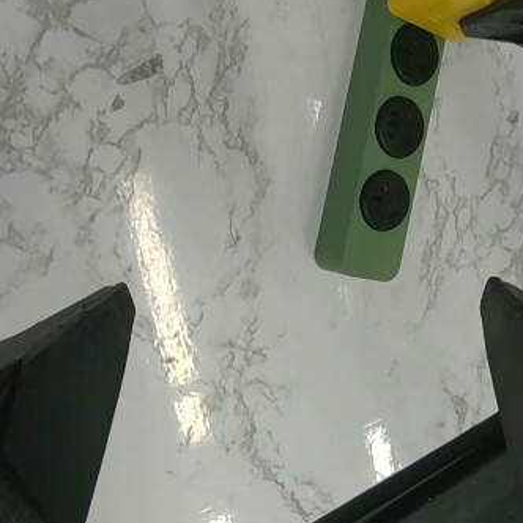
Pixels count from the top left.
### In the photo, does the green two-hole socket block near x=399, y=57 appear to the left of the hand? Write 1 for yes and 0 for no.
0

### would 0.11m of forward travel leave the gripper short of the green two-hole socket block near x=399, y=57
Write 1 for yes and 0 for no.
1

